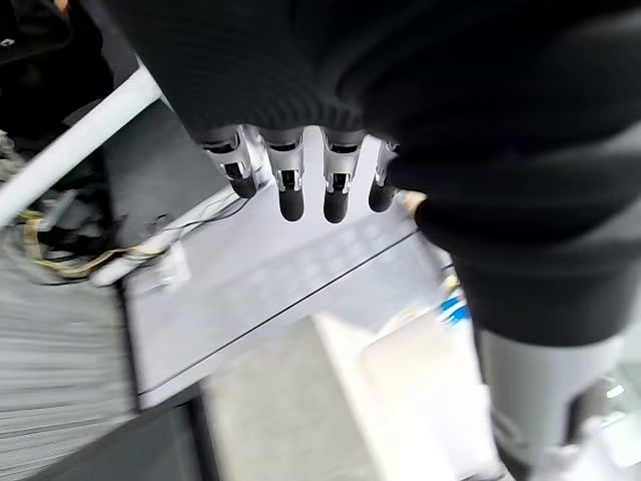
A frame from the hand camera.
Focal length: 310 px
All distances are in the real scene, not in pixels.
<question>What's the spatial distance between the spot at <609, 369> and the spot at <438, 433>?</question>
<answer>0.740 m.</answer>
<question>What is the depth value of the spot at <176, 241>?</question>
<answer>1.029 m.</answer>
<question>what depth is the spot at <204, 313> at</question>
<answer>0.924 m.</answer>
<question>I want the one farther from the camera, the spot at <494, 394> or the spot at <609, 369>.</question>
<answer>The spot at <494, 394>.</answer>
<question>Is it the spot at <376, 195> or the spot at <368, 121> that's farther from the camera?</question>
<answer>The spot at <376, 195>.</answer>
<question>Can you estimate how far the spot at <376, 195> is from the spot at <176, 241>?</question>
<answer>1.004 m.</answer>
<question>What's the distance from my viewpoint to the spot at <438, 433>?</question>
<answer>0.693 m.</answer>
